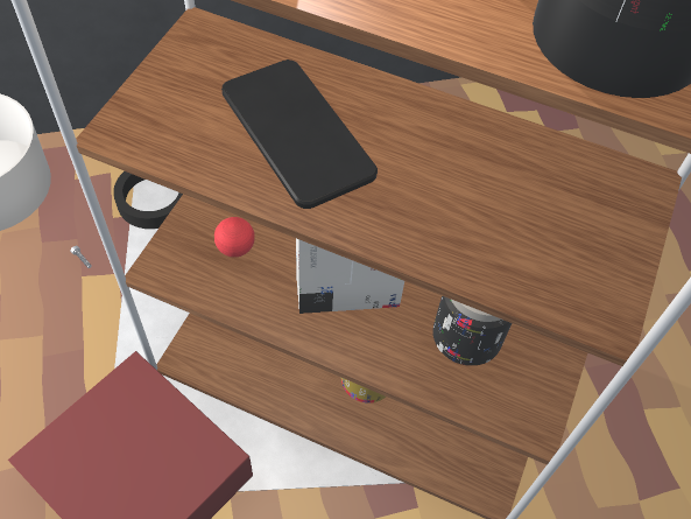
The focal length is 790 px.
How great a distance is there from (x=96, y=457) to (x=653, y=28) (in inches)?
26.97

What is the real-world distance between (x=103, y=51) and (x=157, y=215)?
0.321 metres

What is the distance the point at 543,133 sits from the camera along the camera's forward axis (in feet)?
2.071

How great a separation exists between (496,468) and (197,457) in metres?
0.331

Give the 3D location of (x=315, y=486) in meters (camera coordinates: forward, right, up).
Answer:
(0.874, -0.034, -0.251)

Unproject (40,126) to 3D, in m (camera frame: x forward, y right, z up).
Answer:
(1.287, -0.498, 0.217)

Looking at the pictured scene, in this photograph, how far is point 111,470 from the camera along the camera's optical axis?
0.809 metres

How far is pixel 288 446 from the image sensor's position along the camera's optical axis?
0.899 metres

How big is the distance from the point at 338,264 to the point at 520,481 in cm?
36.6

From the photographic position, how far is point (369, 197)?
0.588 m

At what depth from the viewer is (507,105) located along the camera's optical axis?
1211mm

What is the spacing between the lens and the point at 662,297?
1031 mm

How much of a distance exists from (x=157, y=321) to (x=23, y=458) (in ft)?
0.763

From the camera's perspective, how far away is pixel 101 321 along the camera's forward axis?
97.7 cm

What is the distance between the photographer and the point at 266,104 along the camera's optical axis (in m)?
0.625

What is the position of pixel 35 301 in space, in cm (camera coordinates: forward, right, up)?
(98.9, -38.8, -5.3)

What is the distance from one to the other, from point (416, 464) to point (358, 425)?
79mm

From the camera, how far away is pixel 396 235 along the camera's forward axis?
0.570 metres
